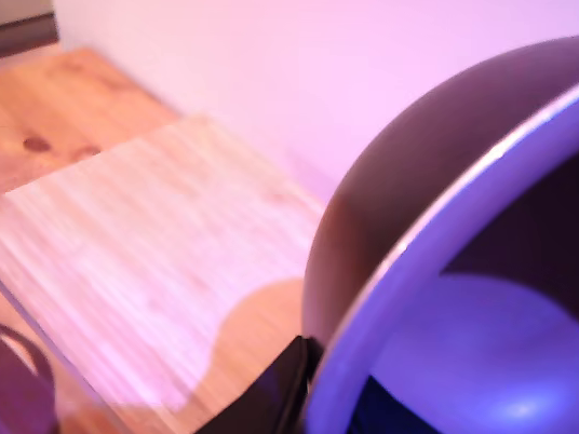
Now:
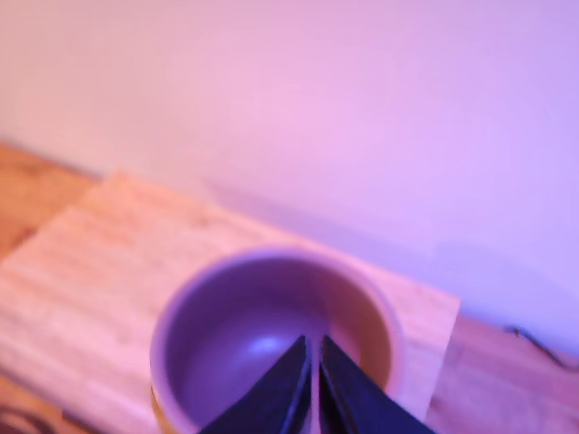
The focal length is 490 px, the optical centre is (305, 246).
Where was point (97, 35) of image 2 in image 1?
out of view
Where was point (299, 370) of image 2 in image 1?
on the gripper
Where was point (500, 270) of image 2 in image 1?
hidden
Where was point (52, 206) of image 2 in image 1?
[120, 126]
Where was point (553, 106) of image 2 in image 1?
out of view
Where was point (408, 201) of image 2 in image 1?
hidden
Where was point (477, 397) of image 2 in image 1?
hidden
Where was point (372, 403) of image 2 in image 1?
on the gripper
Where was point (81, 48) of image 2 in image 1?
out of view
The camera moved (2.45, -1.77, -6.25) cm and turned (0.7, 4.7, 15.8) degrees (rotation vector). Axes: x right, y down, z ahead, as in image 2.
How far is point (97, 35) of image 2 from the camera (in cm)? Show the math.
Match in image 1: out of view, so can't triangulate
Depth by eye: about 61.2 cm
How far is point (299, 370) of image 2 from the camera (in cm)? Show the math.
Match in image 1: it moves with the camera, so can't triangulate
Depth by eye: about 10.9 cm
